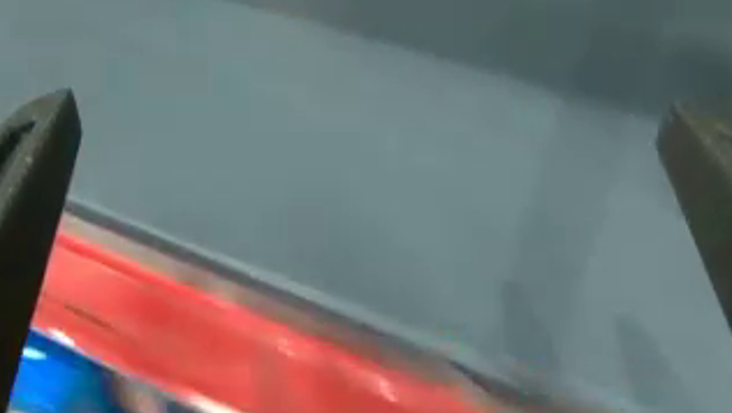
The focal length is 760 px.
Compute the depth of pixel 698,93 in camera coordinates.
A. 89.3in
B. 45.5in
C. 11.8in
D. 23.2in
C
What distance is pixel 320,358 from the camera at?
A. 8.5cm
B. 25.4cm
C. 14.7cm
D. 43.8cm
B
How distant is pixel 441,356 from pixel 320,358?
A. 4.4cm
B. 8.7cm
A
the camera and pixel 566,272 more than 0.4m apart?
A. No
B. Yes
A
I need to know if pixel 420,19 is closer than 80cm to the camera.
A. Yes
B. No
A
